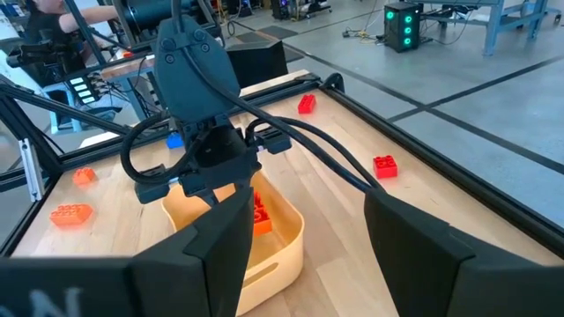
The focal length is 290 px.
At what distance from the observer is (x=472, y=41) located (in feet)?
10.731

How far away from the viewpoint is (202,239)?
0.217 ft

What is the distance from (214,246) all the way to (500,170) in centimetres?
194.3

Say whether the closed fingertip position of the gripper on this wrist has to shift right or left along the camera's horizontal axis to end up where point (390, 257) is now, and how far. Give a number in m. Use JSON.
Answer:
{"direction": "right", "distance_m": 0.023}

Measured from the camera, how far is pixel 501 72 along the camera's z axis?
2525 mm

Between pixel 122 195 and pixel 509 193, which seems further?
pixel 509 193

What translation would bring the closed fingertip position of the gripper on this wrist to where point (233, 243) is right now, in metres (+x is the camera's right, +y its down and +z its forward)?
(-0.023, 0.005, -0.032)

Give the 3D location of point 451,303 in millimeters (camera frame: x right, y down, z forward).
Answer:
(36, 31, 59)

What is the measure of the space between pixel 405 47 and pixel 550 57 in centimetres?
140.5

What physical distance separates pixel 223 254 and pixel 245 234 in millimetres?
20

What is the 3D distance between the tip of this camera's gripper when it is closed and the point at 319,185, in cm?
37.8

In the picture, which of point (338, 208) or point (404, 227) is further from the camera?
point (338, 208)

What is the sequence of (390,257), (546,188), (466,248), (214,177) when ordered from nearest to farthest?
(466,248), (390,257), (214,177), (546,188)

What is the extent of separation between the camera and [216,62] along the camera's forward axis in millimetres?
228

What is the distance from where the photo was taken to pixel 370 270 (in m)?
0.337

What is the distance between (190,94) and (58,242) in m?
0.471

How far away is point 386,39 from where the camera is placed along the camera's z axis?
376.2 cm

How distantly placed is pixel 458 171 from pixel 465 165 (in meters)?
1.485

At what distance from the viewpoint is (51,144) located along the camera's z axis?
0.755m

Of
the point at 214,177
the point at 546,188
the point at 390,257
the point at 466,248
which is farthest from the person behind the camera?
the point at 546,188

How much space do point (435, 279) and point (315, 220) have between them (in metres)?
0.362

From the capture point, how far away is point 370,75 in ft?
10.041

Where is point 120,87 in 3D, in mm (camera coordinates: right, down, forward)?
(-1158, -496, 2028)

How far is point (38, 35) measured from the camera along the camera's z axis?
1859mm

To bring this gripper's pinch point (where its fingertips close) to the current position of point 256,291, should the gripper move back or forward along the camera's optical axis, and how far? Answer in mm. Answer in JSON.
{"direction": "forward", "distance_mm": 202}

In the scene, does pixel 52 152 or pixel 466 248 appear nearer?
pixel 466 248

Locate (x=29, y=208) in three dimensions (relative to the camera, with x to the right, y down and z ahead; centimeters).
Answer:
(-54.9, 11.4, 61.1)
